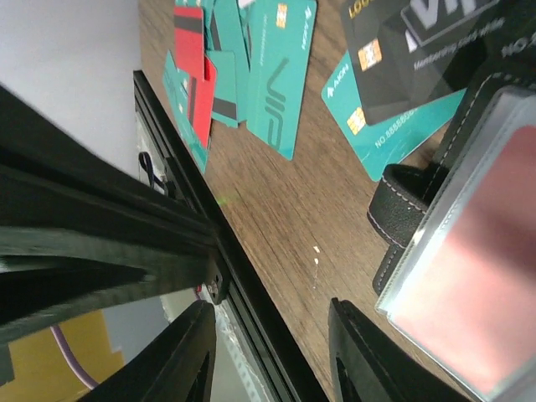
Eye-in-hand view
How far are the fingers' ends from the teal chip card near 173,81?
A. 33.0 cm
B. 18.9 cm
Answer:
A
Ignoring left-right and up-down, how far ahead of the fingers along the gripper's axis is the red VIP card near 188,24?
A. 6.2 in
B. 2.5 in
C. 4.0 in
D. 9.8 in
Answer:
D
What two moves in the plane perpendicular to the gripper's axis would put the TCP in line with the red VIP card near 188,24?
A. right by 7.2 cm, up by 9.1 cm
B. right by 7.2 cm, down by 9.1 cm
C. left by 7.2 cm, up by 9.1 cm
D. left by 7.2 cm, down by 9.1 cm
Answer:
C
